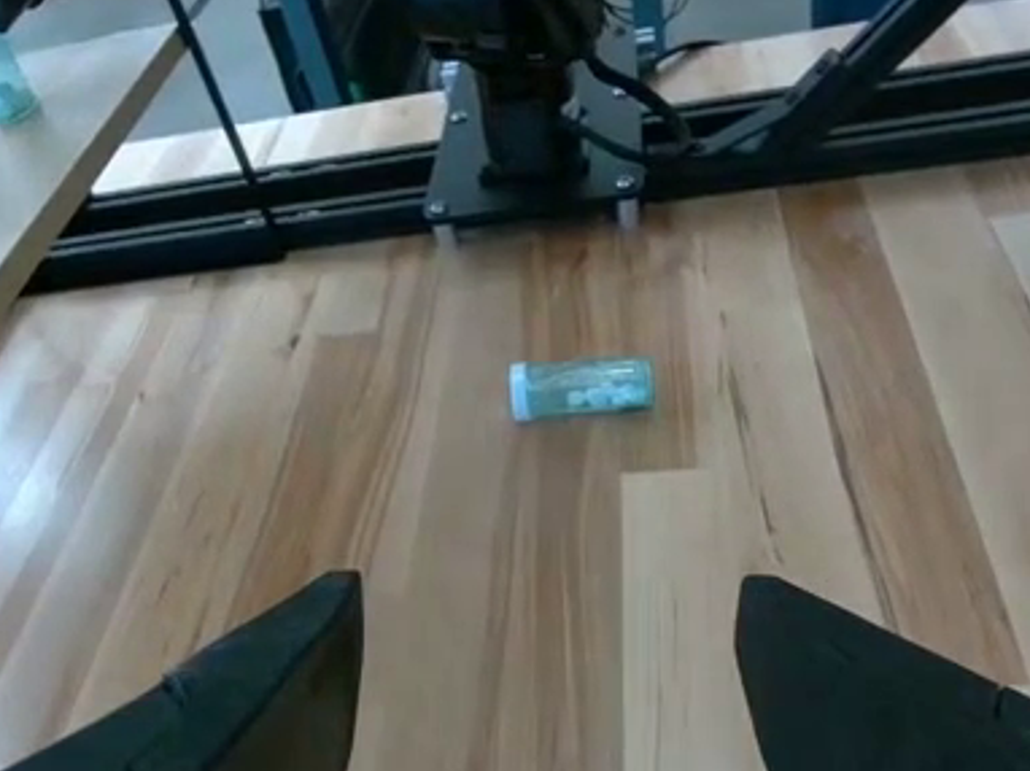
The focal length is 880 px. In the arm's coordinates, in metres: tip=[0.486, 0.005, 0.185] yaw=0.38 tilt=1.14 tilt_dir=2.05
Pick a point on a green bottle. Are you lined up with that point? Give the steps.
Green bottle: pixel (581, 392)
Spot straight below the gripper: below the image
Gap right in the image ~ -0.006 m
Gap up in the image ~ 0.238 m
Image right, in the arm's axes = (cos(yaw), sin(yaw)) = (cos(0.38), sin(0.38)) = (0.929, 0.371)
Image up, in the arm's axes = (-sin(yaw), cos(yaw)) = (-0.371, 0.929)
Move = gap right * image right + gap up * image up = -0.006 * (0.929, 0.371) + 0.238 * (-0.371, 0.929) = (-0.094, 0.219) m
New position = tip + move = (0.486, 0.005) + (-0.094, 0.219) = (0.392, 0.224) m
Distance to move = sqrt((-0.094)**2 + 0.219**2) = 0.238 m
Lined up (within 0.02 m)? 0.238 >= 0.02, so no
